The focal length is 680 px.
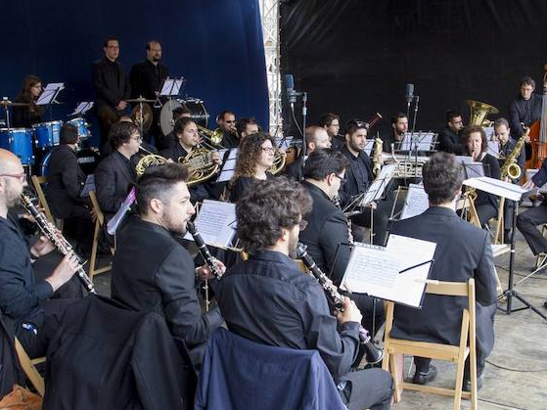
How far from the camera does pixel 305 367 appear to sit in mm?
2100

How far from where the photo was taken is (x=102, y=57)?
1062cm

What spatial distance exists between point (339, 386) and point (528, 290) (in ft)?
11.7

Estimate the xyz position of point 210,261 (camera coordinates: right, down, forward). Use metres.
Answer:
(-0.31, 0.28, 3.41)

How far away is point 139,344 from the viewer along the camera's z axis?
95.6 inches

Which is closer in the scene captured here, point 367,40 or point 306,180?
point 306,180

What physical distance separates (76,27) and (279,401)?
922cm

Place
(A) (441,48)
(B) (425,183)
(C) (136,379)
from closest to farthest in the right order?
1. (C) (136,379)
2. (B) (425,183)
3. (A) (441,48)

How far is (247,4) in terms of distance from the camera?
13164mm

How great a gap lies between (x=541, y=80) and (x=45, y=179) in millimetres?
7762

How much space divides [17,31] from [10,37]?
13cm

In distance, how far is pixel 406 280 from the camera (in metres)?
2.86

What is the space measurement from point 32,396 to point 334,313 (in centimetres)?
133

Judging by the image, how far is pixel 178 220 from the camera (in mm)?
3019

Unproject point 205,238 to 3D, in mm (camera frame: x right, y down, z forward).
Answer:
(-388, 194, 3999)

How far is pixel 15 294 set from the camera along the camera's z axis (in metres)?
3.02

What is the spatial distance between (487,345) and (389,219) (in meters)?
2.54

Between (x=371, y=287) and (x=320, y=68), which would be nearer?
(x=371, y=287)

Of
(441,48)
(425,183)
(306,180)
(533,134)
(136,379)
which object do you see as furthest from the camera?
(441,48)

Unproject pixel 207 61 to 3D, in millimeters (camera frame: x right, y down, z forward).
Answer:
(-1165, -2589, 12522)

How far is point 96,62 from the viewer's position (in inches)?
395

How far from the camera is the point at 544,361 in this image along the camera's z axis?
409 centimetres
